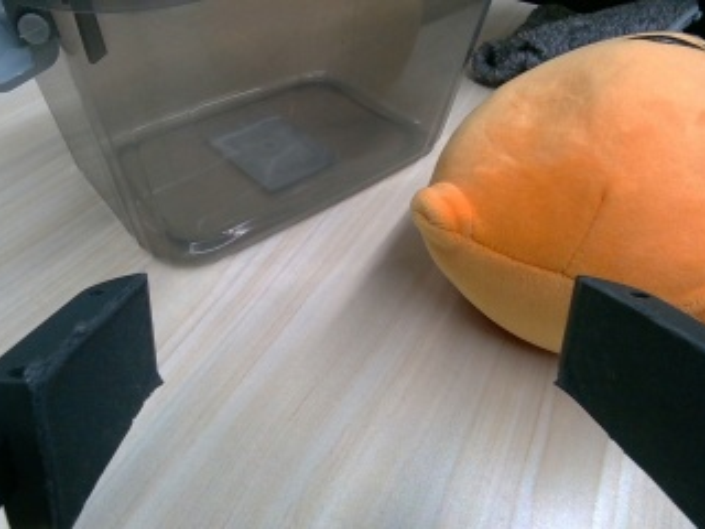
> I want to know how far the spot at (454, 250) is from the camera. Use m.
Roughly 0.169 m
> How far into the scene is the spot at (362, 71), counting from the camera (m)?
Roughly 0.211 m
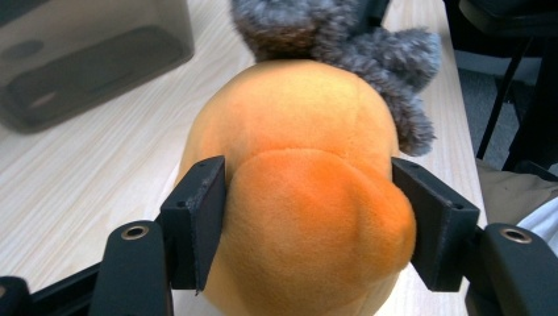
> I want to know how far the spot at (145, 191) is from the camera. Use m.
Roughly 0.219 m
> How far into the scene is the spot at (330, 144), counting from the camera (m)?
Roughly 0.081 m
